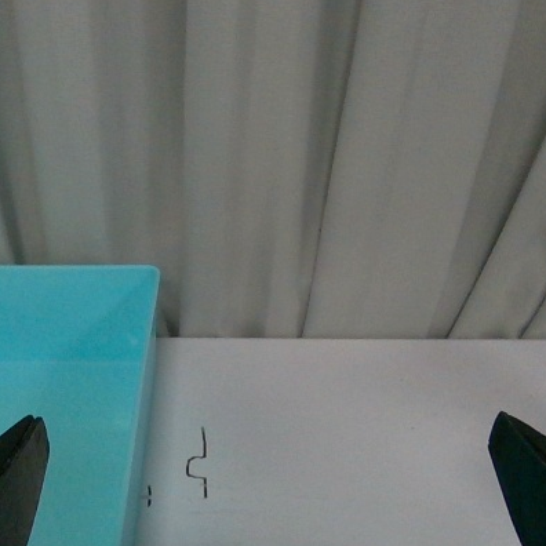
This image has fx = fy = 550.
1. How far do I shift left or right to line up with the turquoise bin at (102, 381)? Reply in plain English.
Lining my fingers up with the turquoise bin at (102, 381) takes a sideways move of 10.6 cm to the left.
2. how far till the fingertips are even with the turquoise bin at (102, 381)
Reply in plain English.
The fingertips would draw level with the turquoise bin at (102, 381) after a forward move of 31.9 cm.
